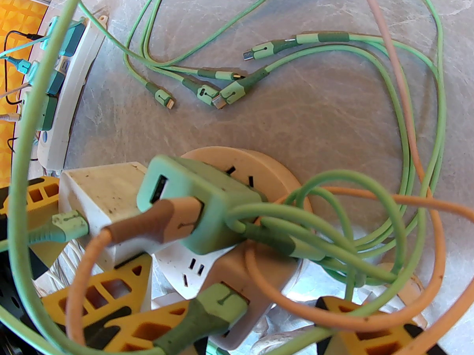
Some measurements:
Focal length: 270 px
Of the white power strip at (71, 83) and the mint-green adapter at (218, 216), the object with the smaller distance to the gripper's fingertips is the mint-green adapter.
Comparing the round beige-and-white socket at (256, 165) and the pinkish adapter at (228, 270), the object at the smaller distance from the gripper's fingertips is the pinkish adapter.
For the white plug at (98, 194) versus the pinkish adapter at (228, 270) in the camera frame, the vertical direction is up.
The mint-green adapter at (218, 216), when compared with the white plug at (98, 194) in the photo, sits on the right.
